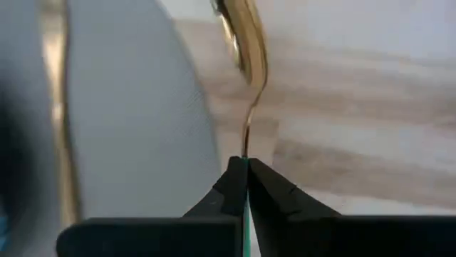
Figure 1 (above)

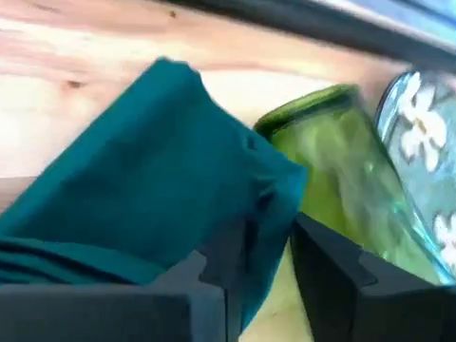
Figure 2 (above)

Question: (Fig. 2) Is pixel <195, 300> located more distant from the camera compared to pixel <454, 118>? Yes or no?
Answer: no

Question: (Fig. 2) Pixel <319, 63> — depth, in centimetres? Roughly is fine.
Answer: 23

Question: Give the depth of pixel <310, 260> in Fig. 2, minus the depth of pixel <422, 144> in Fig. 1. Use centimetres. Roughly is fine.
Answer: -5

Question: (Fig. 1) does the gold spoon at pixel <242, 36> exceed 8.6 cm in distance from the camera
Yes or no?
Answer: yes

